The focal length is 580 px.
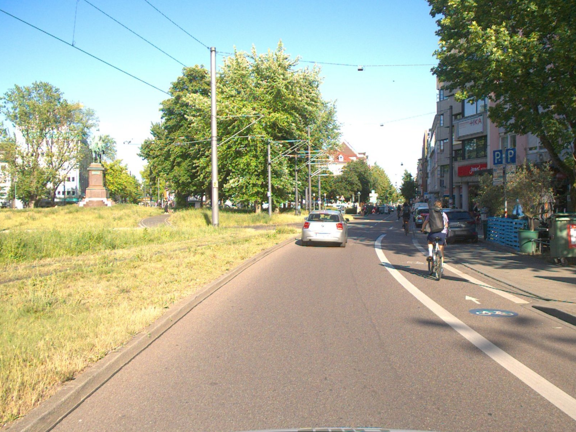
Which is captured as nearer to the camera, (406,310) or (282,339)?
(282,339)

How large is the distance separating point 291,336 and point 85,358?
245 cm

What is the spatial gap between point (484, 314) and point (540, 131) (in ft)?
34.9

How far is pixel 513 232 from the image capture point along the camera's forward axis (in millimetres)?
20912

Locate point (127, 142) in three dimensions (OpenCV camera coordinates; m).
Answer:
(-10.47, -4.56, 38.40)

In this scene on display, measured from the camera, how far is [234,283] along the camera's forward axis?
12.0m

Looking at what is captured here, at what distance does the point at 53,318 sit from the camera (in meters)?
7.35

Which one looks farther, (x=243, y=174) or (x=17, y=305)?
(x=243, y=174)

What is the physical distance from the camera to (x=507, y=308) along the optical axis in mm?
9271

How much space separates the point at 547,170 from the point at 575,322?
11.3 metres

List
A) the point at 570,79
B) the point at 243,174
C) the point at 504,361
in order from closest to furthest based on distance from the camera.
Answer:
the point at 504,361 < the point at 570,79 < the point at 243,174

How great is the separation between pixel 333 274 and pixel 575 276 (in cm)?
553

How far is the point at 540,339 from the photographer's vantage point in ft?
23.1

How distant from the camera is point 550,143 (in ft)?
62.3

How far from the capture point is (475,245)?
76.0ft

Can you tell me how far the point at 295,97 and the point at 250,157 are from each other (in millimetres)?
6720

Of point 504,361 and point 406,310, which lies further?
point 406,310

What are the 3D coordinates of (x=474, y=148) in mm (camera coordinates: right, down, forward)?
(18454, -6348, 56757)

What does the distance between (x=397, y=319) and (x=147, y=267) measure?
23.6ft

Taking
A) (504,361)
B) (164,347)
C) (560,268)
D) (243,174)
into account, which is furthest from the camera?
(243,174)

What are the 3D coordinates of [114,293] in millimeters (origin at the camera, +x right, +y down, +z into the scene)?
(-2875, 1219, 9784)

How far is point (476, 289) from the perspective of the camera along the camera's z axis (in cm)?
1161

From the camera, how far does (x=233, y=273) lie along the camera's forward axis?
12889mm
